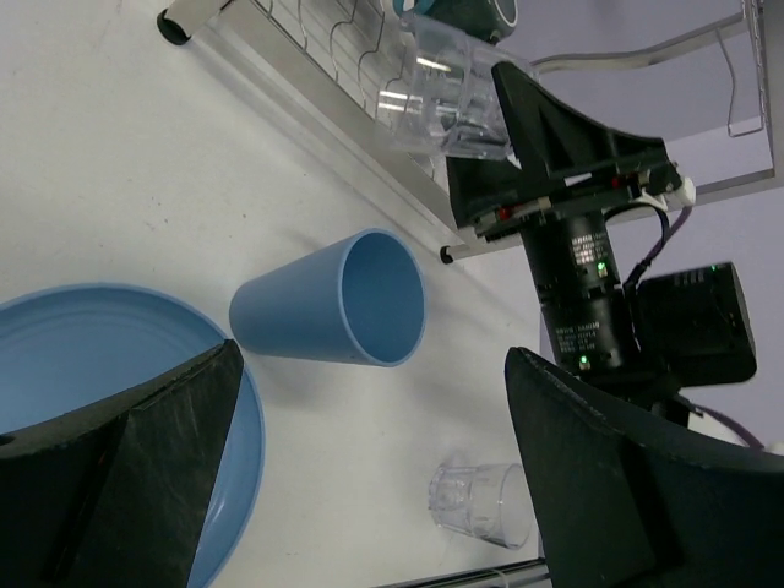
Operator: Does the part of the blue plate located at (x=140, y=331) lie within pixel columns width / 2 to width?
Robot: No
Operator: Right or left: which direction should I push the blue plate located at (x=140, y=331) to close its gap with the photo's centre line?
Robot: Right
